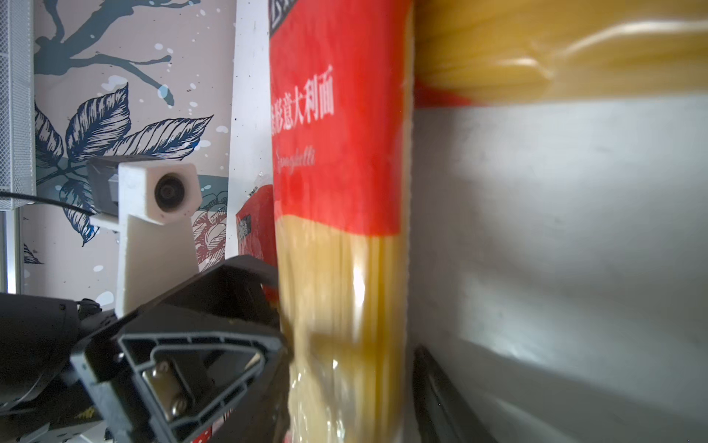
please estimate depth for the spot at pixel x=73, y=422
~0.182 m
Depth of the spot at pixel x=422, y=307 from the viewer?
~0.099 m
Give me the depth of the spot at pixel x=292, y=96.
~0.088 m
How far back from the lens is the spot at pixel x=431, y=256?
~0.096 m
